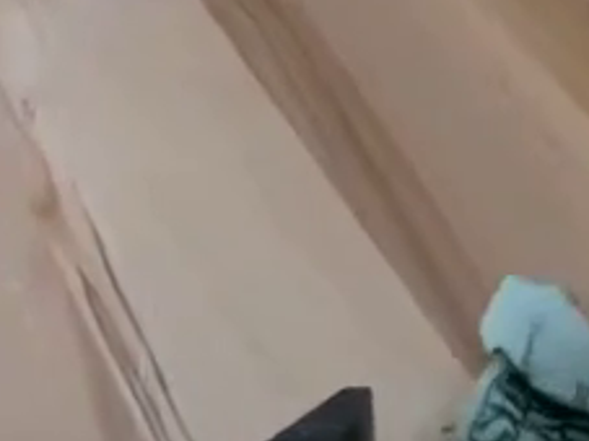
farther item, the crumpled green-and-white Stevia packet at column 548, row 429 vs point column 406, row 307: point column 406, row 307
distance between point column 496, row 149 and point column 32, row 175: 3.3 inches
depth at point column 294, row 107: 6.5 inches
